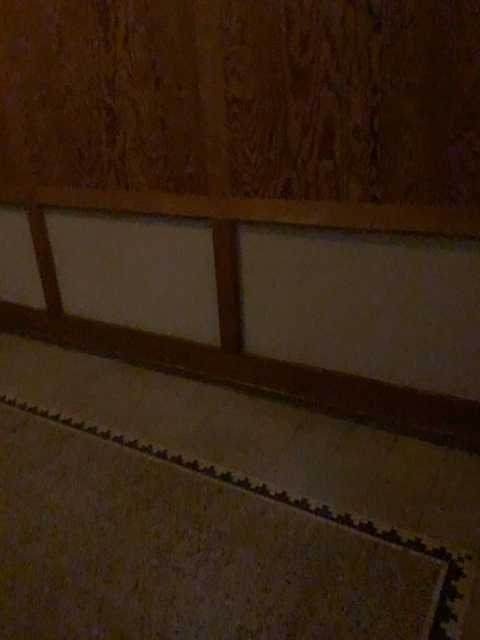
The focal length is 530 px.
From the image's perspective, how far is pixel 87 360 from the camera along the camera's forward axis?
307cm

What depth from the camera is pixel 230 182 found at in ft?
7.63

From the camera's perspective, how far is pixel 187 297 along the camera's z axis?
272 centimetres

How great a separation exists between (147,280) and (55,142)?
86cm

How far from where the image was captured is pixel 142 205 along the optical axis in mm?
2635

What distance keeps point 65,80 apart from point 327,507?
2267 mm

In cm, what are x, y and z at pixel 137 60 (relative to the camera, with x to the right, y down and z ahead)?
(-44, -111, 233)

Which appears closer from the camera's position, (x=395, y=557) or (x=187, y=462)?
(x=395, y=557)

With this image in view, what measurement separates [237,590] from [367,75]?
69.0 inches

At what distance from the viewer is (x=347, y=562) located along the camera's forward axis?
66.6 inches

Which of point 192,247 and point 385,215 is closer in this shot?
point 385,215

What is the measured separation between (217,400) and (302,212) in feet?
3.31

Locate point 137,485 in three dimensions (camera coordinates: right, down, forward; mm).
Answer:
(-395, 670, 2074)

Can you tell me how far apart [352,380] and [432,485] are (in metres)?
0.56

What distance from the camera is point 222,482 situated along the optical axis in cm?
206

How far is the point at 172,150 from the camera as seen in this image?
7.91 feet

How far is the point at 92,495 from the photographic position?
6.66 ft

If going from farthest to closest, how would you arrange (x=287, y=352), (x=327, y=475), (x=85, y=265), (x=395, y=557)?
1. (x=85, y=265)
2. (x=287, y=352)
3. (x=327, y=475)
4. (x=395, y=557)

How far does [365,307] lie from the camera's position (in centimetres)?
223

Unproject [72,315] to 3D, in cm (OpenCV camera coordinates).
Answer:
(-101, 1, 323)

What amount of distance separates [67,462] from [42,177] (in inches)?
62.6

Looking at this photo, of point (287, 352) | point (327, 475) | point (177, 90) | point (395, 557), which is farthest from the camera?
point (287, 352)
